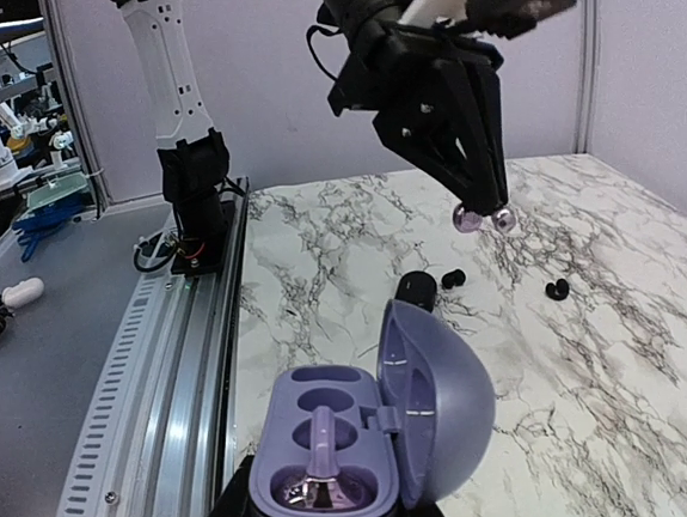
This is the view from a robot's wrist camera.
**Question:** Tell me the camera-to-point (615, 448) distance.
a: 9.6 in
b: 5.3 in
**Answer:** a

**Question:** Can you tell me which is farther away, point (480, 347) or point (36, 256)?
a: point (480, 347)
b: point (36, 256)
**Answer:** b

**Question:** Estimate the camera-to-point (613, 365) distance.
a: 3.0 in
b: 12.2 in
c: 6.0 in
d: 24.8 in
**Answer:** b

